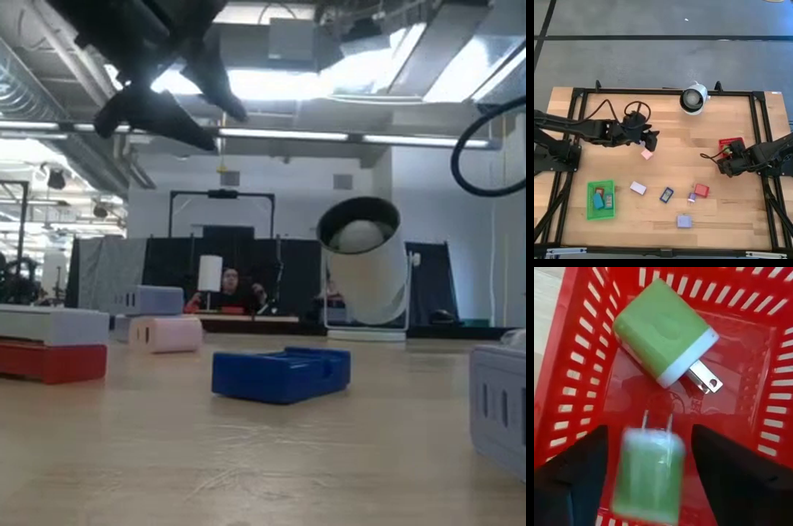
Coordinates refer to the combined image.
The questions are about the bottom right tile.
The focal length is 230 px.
Across and up/down, how far is the red bin seen at (581, 375) from where the TCP is pointing?
0.033 meters left, 0.027 meters up

From the tips of the fingers, how far forward along the approach axis is the red bin seen at (581, 375)?
0.006 meters

